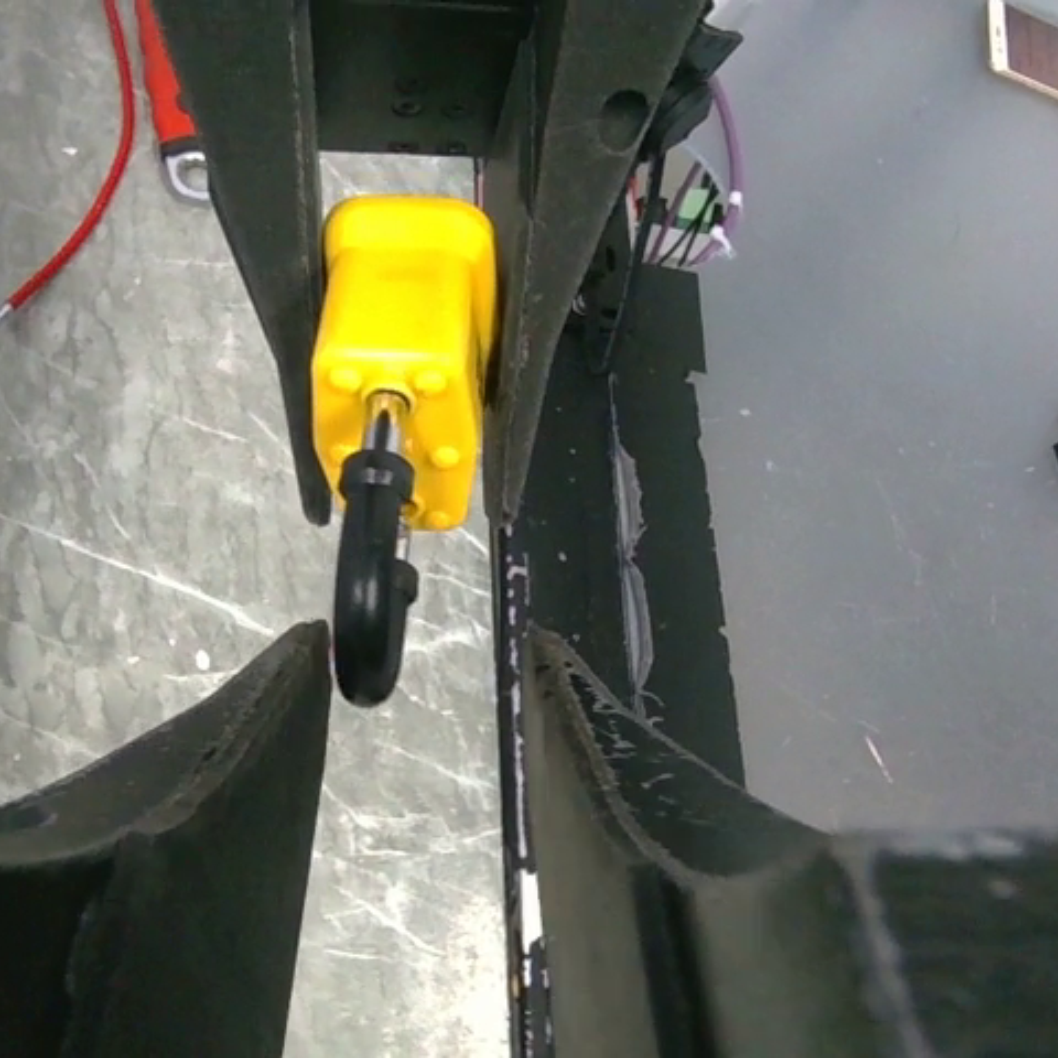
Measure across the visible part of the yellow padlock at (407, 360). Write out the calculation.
Physical span ≈ 2.6 cm
Edge pixels: (314, 352), (485, 368)
Span in pixels = √((485 − 314)² + (368 − 352)²) = 172 px
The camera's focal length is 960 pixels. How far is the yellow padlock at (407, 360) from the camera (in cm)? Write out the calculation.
Distance = focal length × physical span / span in pixels = 960 × 2.6 / 172 = 14.5 cm
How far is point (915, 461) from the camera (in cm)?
56.2
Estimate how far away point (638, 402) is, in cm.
51.7
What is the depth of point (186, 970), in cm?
7.4
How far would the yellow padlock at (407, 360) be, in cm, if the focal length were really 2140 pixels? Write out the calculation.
Distance = focal length × physical span / span in pixels = 2140 × 2.6 / 172 = 32.3 cm
